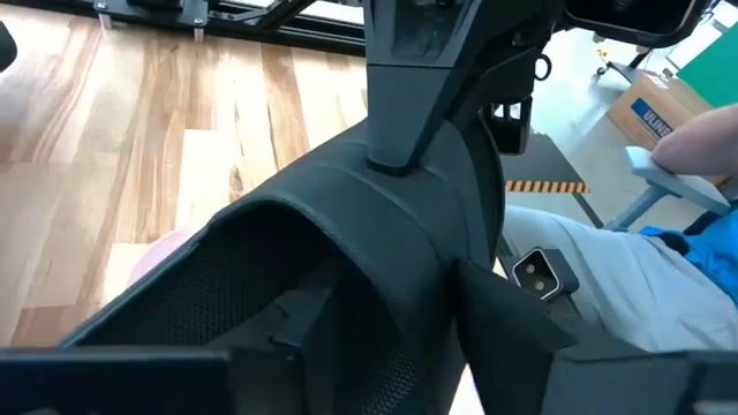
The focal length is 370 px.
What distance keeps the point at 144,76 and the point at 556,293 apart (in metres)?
0.500

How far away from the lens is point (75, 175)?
32.6 centimetres

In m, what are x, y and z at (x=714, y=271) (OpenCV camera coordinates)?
(0.613, 0.109, 0.661)

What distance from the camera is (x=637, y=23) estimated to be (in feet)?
0.419

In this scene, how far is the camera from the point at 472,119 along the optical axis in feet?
0.426

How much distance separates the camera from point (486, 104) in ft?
0.442

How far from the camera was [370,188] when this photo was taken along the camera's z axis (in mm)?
100

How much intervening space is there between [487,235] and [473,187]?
18 mm

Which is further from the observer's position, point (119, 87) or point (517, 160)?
point (517, 160)

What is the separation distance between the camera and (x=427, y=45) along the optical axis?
4.20 inches

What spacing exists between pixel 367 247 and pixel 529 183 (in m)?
2.115

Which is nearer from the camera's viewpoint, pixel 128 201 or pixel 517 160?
pixel 128 201

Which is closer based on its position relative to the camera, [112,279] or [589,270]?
[112,279]

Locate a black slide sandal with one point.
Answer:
[345,265]

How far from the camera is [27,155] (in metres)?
0.326

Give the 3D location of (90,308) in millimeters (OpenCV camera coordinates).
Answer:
(-200, 69, 263)

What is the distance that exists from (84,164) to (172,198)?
85mm

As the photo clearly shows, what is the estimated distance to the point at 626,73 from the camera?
11.057 feet
